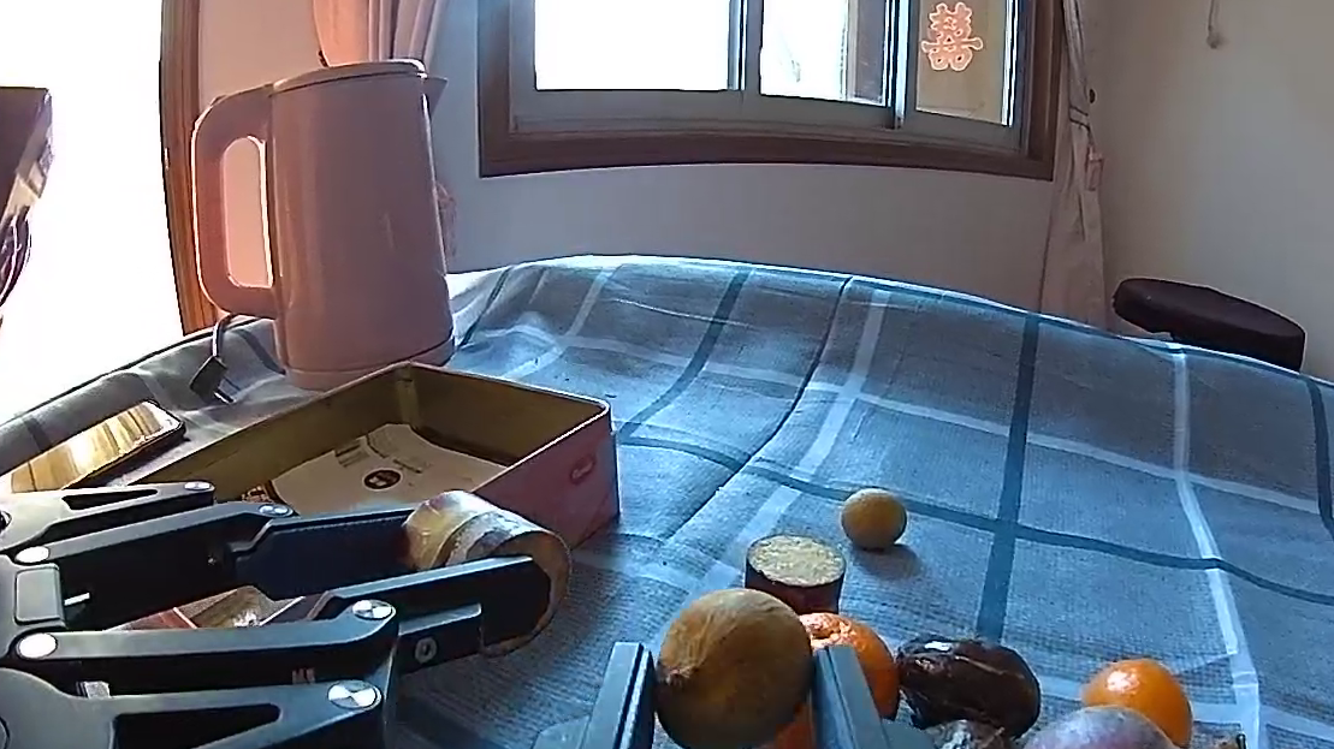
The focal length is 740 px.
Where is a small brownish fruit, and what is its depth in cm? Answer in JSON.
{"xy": [734, 658], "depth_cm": 11.3}
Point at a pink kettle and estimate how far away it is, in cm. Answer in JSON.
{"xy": [341, 230], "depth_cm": 43.9}
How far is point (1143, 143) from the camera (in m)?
2.06
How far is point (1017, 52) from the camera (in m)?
1.94
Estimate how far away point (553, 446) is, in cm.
28.3
